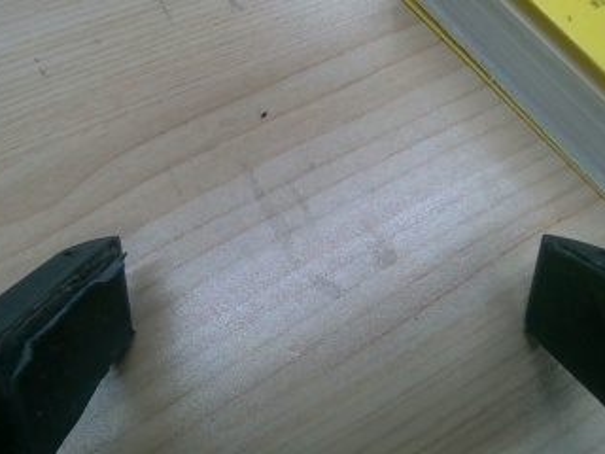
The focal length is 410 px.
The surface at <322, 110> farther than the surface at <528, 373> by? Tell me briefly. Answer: The gap is 2.3 cm.
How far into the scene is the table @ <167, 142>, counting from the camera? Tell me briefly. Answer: 11.4 cm or so.
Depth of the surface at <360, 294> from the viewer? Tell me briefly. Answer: I'd say 10.1 cm.
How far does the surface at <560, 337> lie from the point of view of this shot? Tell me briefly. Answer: It's about 7.8 cm away.
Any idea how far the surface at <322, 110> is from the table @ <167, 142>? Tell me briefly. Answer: Estimated: 4.5 cm.
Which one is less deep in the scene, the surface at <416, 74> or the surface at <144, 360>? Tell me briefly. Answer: The surface at <144, 360> is closer to the camera.
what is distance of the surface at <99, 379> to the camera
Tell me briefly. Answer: Estimated at 7.4 cm.
